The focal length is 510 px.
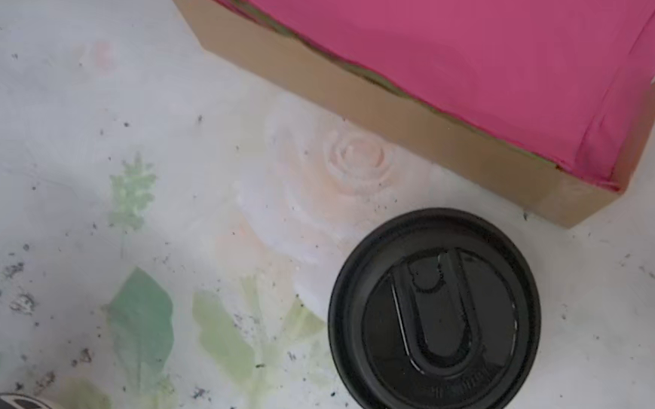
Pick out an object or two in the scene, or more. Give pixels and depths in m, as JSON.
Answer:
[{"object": "round black lid", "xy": [435, 322], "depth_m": 0.202}]

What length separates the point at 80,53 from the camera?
29.0 centimetres

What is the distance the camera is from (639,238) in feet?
0.767

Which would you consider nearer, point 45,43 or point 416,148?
point 416,148

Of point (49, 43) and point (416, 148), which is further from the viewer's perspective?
point (49, 43)

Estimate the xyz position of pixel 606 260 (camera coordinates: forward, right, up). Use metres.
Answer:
(0.234, 0.141, -0.026)

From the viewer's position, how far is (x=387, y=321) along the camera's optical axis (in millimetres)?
203

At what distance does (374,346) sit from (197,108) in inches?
5.81

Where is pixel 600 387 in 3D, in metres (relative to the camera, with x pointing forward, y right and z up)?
(0.222, 0.134, -0.084)

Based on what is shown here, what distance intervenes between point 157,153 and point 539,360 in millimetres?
211

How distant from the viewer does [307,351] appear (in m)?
0.245

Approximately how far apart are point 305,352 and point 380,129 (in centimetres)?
10.8

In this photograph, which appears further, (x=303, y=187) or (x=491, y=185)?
(x=303, y=187)

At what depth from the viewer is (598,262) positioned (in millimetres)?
234

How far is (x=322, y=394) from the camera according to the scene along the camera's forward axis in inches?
9.44

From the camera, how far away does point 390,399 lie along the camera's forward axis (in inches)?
7.66

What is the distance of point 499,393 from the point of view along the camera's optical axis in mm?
188
